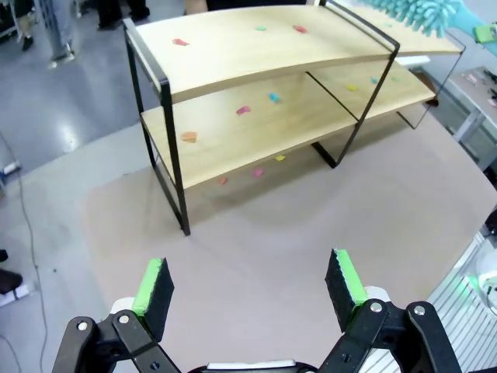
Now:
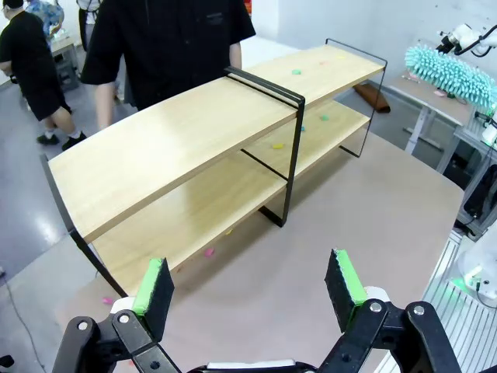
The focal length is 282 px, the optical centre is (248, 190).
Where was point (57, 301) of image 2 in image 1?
[68, 204]
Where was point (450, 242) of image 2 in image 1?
[473, 241]
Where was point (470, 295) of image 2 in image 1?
[480, 297]
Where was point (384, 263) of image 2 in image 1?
[420, 234]
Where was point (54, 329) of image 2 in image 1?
[59, 232]
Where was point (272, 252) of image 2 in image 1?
[320, 189]
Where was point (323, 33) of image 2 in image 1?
hidden
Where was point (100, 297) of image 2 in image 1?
[132, 192]
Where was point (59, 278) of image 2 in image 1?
[76, 181]
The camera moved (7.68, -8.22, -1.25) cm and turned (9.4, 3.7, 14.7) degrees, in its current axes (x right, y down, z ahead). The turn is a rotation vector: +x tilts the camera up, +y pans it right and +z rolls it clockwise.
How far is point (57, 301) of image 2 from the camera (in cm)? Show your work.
Same point in image 1: (68, 204)
Lens distortion: too large to triangulate
Depth ≈ 131.5 cm
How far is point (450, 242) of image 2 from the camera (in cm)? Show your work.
Same point in image 1: (473, 241)
Lens distortion: too large to triangulate
Depth ≈ 82.7 cm
